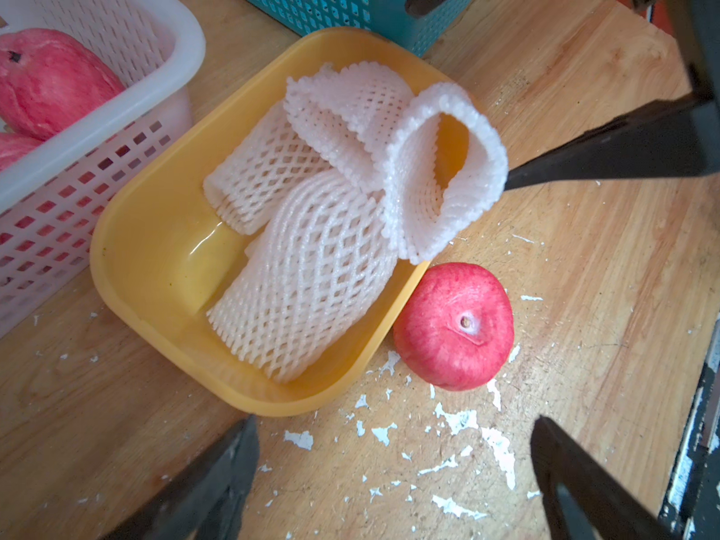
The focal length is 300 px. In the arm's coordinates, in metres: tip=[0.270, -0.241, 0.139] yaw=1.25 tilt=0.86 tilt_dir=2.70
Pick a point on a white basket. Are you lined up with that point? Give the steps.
White basket: at (46, 231)
Spot straight below the gripper: (371, 410)
Offset right in the image ~ -0.179 m
Offset up in the image ~ 0.085 m
Image right, in the arm's axes = (cos(yaw), sin(yaw)) = (cos(1.25), sin(1.25)) = (0.315, 0.949)
Image up, in the arm's axes = (-sin(yaw), cos(yaw)) = (-0.949, 0.315)
Move = offset right * image right + offset up * image up = -0.179 * (0.315, 0.949) + 0.085 * (-0.949, 0.315) = (-0.137, -0.143) m
Goal = tip + move = (0.270, -0.241) + (-0.137, -0.143) = (0.133, -0.384) m
Length of the move = sqrt((-0.137)**2 + (-0.143)**2) = 0.198 m
Lined up (within 0.02 m)? 0.198 >= 0.02, so no
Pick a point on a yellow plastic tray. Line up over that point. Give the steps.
Yellow plastic tray: at (166, 254)
Spot straight below the gripper: (371, 410)
Offset right in the image ~ -0.143 m
Offset up in the image ~ 0.093 m
Image right, in the arm's axes = (cos(yaw), sin(yaw)) = (cos(1.25), sin(1.25)) = (0.315, 0.949)
Image up, in the arm's axes = (-sin(yaw), cos(yaw)) = (-0.949, 0.315)
Move = offset right * image right + offset up * image up = -0.143 * (0.315, 0.949) + 0.093 * (-0.949, 0.315) = (-0.133, -0.106) m
Goal = tip + move = (0.270, -0.241) + (-0.133, -0.106) = (0.137, -0.347) m
Length of the move = sqrt((-0.133)**2 + (-0.106)**2) = 0.170 m
Lined up already (within 0.02 m)? 0.170 >= 0.02, so no
